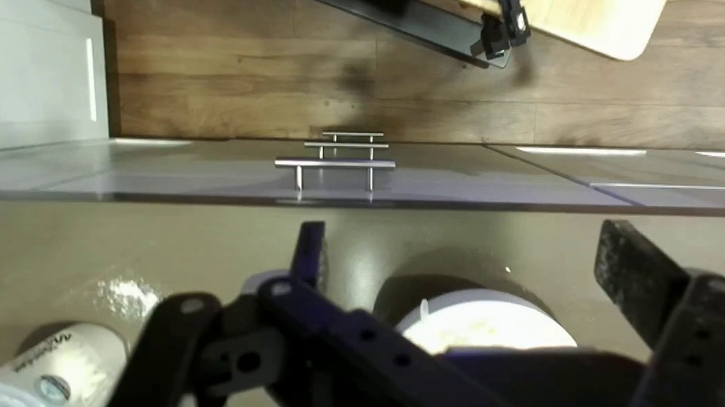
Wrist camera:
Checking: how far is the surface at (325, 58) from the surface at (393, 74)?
A string stretched from the surface at (325, 58) to the surface at (393, 74) would measure 0.6 feet.
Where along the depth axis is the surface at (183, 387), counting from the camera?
The estimated depth of the surface at (183, 387) from the camera is 0.3 feet.
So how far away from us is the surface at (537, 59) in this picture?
The scene depth at the surface at (537, 59) is 4.4 feet.
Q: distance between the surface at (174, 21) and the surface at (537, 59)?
The 3D distance between the surface at (174, 21) and the surface at (537, 59) comes to 3.2 feet.
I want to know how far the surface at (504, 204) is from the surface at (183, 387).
The segment joining the surface at (504, 204) and the surface at (183, 387) has a length of 1.2 feet.
